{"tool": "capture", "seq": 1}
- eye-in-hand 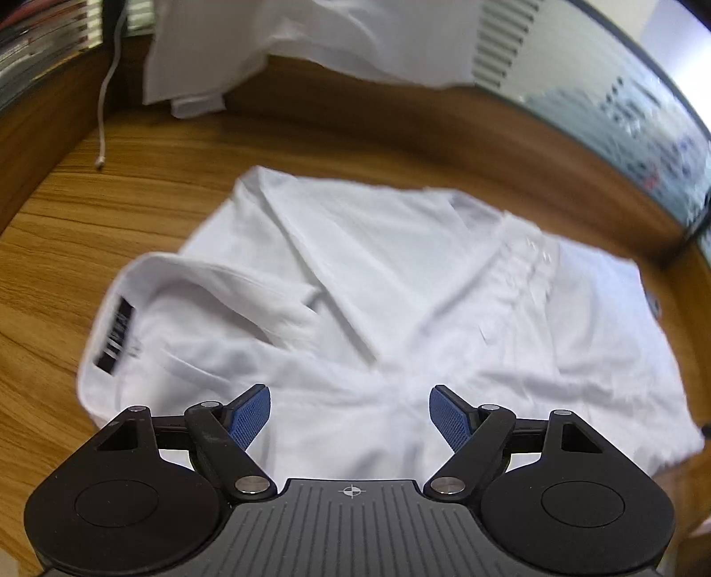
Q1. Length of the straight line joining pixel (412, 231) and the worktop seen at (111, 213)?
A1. Somewhere around 31.2 centimetres.

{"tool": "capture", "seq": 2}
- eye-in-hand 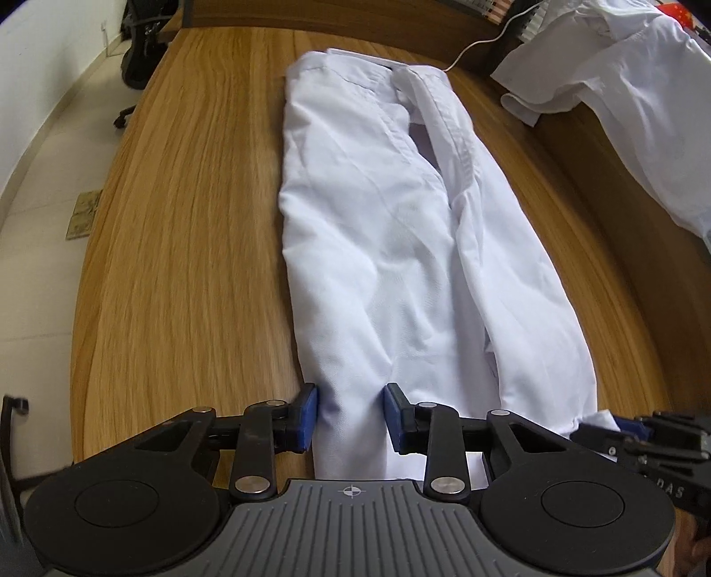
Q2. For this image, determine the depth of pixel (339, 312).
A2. Close to 16.7 centimetres.

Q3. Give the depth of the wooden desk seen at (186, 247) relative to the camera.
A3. Somewhere near 19.0 centimetres.

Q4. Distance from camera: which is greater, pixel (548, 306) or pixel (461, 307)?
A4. Pixel (548, 306) is more distant.

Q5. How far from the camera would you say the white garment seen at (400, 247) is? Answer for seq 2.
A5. Somewhere near 20.5 centimetres.

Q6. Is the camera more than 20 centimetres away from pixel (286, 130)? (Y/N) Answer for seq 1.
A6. Y.

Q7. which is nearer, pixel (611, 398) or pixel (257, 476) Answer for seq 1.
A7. pixel (257, 476)

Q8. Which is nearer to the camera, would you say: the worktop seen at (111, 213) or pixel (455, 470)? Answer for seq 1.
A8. Pixel (455, 470) is the nearer one.

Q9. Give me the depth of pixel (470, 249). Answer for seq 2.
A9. 20.4 centimetres, roughly.

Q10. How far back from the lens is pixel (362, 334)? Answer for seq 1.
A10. It's about 25.2 centimetres away.

